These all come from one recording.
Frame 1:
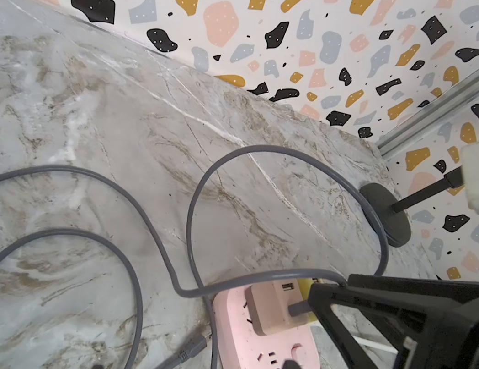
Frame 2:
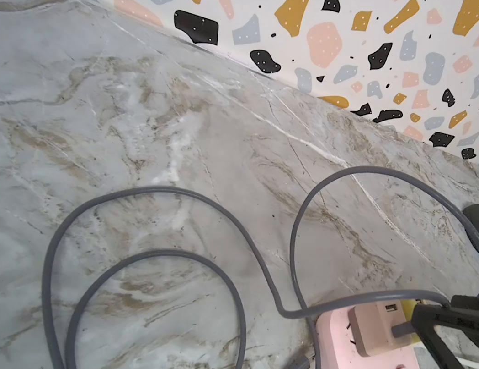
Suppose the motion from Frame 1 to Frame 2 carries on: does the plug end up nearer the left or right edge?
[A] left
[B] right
[B]

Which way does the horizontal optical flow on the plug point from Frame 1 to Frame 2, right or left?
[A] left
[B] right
[B]

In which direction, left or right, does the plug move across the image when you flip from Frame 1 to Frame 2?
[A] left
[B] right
[B]

